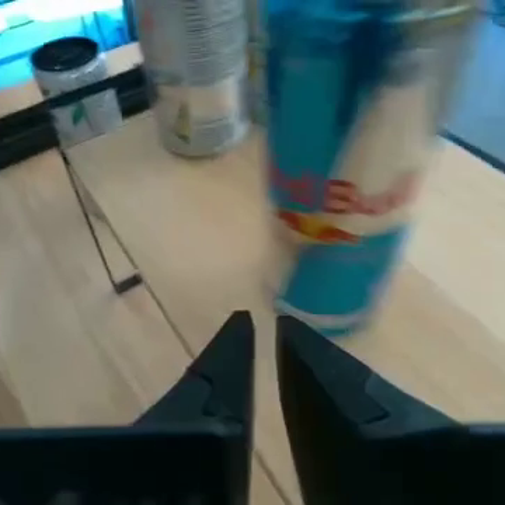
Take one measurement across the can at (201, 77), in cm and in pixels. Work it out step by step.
Actual size ≈ 5.1 cm
Edge pixels: (148, 78), (245, 77)
Apparent size = √((245 - 148)² + (78 - 77)²) = 97 px
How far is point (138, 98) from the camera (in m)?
0.54
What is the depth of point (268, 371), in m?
0.18
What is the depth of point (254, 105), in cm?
27.9
